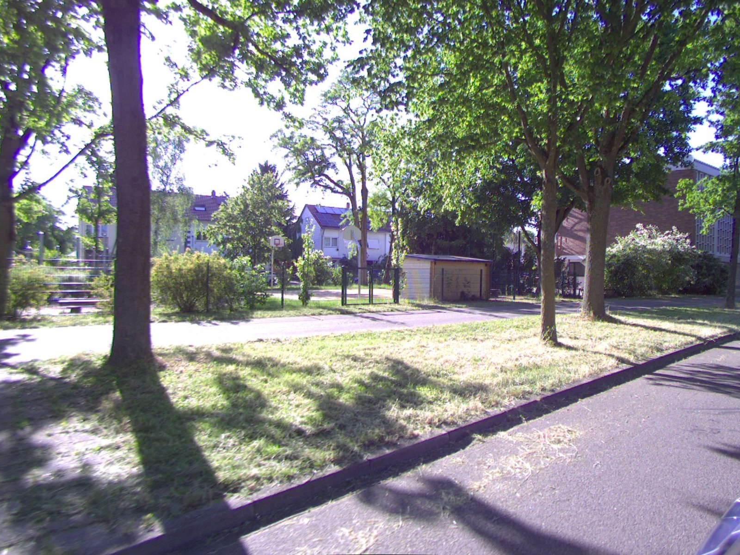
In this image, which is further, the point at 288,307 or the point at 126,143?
the point at 288,307

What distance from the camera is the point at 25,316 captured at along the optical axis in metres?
12.5

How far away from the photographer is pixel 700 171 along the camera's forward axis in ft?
118

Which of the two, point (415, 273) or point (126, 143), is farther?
point (415, 273)

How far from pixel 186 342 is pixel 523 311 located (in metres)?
11.7

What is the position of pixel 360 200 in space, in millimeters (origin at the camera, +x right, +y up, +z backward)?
(-914, 6908, -42969)

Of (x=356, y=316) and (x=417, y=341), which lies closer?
(x=417, y=341)

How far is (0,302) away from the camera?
1265 centimetres

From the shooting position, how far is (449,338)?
9655 mm

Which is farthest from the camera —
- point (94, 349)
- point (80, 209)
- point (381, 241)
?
point (381, 241)

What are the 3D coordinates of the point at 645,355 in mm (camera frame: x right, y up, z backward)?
(5013, -1364, -8231)

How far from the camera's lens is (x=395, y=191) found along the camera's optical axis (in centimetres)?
4444

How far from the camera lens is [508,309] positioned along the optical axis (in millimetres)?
16701

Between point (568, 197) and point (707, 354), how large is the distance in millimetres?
13808

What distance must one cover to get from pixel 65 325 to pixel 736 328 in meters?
17.5

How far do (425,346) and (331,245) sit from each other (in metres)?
50.2

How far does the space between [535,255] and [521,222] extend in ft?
26.2

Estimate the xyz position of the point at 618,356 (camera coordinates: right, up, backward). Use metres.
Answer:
(4.31, -1.31, -7.85)

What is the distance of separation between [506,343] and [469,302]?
10.4 metres

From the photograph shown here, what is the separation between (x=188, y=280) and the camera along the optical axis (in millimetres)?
14826

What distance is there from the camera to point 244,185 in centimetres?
3837

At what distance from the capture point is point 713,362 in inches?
320

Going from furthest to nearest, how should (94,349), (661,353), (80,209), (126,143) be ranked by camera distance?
(80,209) → (661,353) → (94,349) → (126,143)
